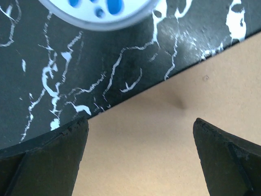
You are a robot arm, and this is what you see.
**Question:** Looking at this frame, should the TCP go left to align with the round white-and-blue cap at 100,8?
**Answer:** yes

